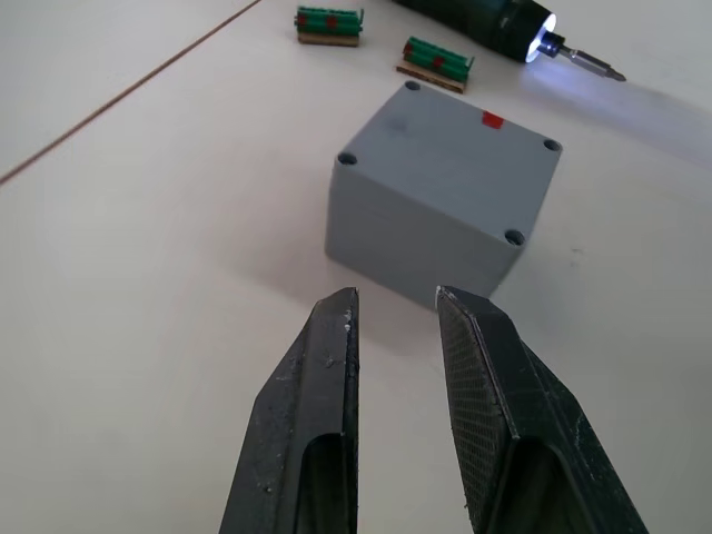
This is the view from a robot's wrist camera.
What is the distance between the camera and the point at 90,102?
24.4 centimetres
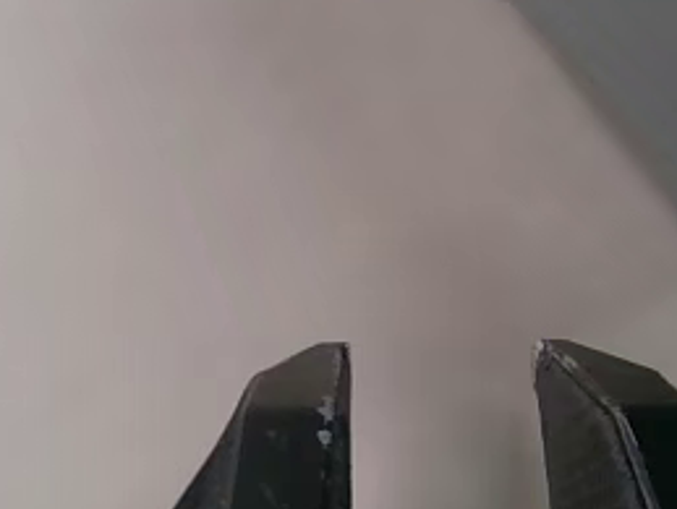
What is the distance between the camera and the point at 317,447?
7.4 centimetres
